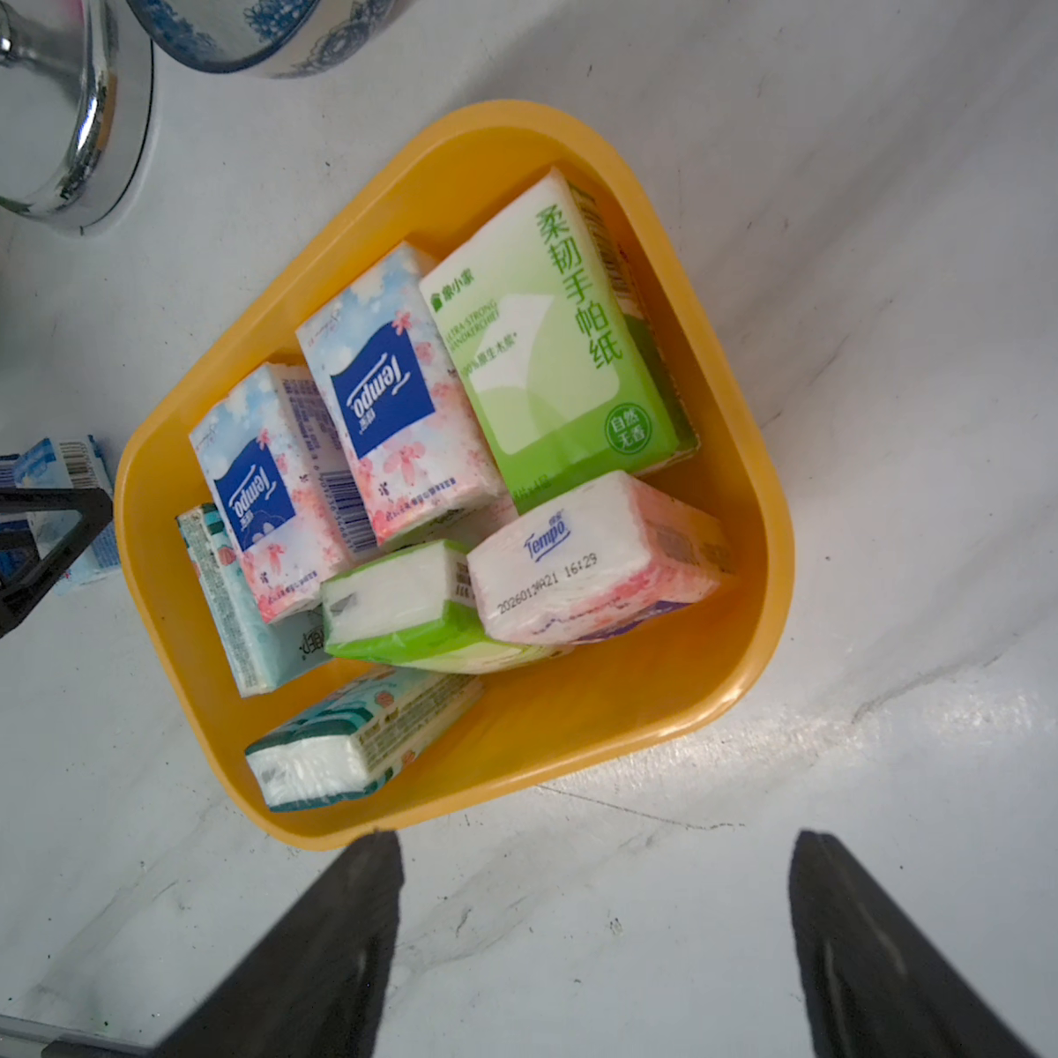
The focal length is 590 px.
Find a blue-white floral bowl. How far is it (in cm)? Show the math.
Pixel: (321, 34)
Opposite edges: (153, 38), (368, 38)
Size in pixels = 368 - 153 = 215 px
True size ≈ 7.1 cm
Depth = focal length * true size / size in pixels = 590 * 7.1 / 215 = 19.5 cm
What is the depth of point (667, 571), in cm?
14.7
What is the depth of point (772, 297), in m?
0.188
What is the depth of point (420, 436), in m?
0.174
